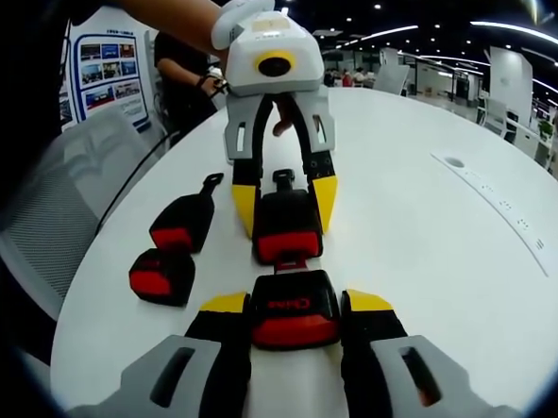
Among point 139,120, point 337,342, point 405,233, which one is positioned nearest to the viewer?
point 337,342

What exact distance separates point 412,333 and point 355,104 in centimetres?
82.7

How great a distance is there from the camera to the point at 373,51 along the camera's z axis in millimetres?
4327

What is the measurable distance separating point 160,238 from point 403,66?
5.699 feet

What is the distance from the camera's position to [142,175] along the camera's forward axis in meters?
0.380

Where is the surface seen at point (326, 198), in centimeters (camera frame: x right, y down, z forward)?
(3.9, -0.9, 16.2)

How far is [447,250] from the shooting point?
5.03 inches

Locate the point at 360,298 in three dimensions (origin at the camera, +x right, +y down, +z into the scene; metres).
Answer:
(0.043, 0.048, 0.092)

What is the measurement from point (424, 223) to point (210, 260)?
0.206 metres

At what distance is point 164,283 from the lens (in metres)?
0.117

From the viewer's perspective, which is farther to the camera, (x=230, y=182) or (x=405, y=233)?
(x=230, y=182)

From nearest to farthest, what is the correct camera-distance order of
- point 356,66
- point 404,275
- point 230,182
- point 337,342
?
1. point 337,342
2. point 404,275
3. point 230,182
4. point 356,66

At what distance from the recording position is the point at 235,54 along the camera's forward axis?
0.102 meters

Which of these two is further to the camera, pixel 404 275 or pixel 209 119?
pixel 209 119

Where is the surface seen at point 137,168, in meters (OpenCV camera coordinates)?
(-0.332, -0.093, 0.375)

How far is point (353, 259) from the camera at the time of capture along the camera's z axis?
0.476 ft

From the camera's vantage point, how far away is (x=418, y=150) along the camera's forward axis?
0.295m

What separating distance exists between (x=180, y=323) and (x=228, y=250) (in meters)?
0.078

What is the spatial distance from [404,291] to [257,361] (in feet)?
0.359

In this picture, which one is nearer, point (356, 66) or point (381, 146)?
point (381, 146)

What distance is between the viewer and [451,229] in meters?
0.143

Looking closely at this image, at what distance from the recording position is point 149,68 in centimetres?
159.8

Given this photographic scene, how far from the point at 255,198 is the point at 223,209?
73 millimetres
